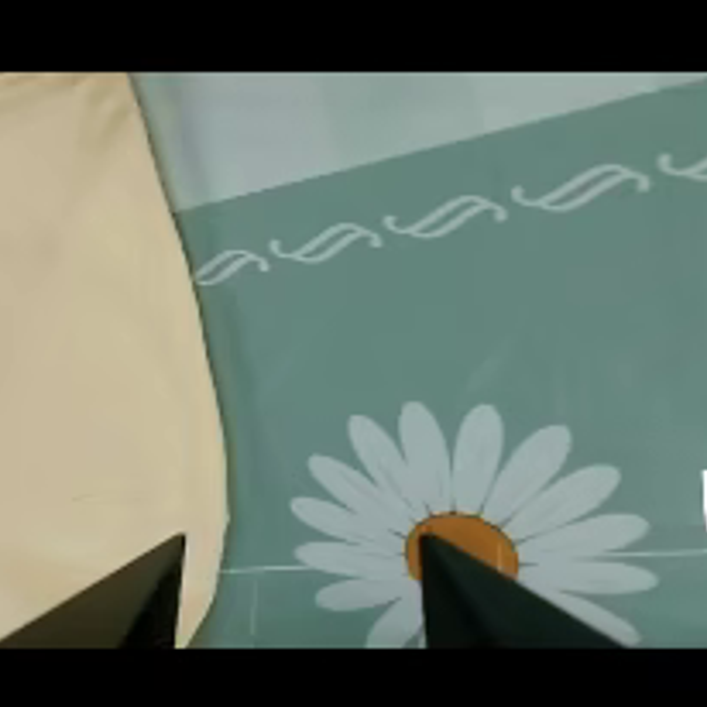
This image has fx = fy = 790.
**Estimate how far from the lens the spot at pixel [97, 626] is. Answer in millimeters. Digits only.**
133

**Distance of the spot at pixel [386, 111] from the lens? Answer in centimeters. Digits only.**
22.7

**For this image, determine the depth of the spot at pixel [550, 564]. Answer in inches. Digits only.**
11.2

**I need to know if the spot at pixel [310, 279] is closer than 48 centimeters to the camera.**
yep

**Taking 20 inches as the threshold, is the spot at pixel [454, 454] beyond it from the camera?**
nope

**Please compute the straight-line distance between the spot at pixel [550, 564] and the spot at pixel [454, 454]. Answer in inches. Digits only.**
2.2

